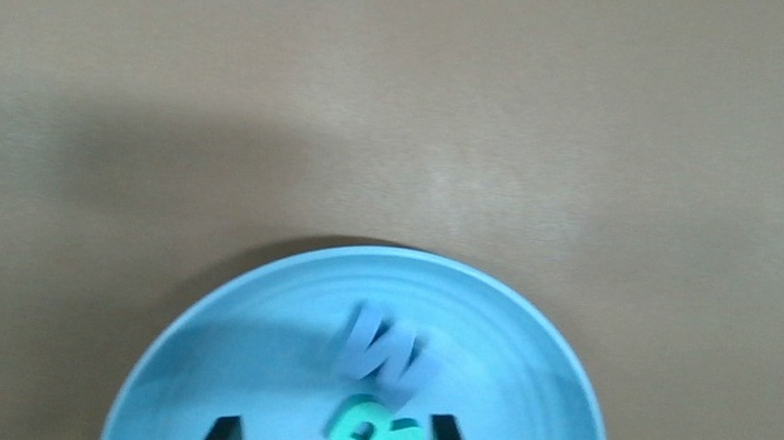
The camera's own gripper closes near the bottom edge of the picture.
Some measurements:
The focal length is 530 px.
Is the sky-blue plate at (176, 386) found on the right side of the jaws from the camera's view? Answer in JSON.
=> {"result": false}
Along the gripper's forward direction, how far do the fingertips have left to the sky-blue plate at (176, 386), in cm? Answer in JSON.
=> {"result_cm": 3.7}
